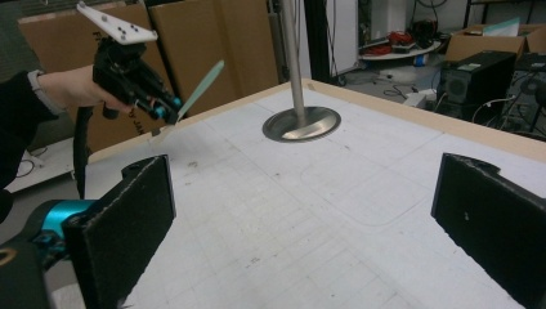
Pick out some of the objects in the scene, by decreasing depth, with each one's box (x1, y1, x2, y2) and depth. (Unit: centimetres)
1. cardboard box: [446, 24, 546, 62], 233.1 cm
2. cardboard box: [149, 0, 278, 116], 190.4 cm
3. cardboard box: [19, 5, 170, 152], 168.1 cm
4. black computer tower: [435, 50, 516, 124], 146.1 cm
5. black computer tower: [501, 53, 546, 131], 134.9 cm
6. metal pole stand: [263, 0, 341, 143], 52.2 cm

